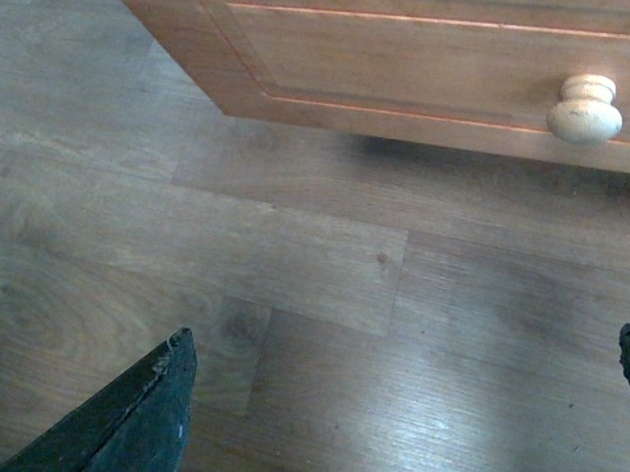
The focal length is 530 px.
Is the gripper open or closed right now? It looks open
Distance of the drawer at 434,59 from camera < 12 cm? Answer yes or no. no
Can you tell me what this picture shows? A view looking down at a wood-look plank floor, with a brown wooden panel with a round knob at the top and dark gripper fingertips at the edges.
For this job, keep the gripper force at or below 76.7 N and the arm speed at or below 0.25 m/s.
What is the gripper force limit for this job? 76.7 N
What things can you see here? A plank floor, a wooden front with a pale round knob, and dark gripper fingers.
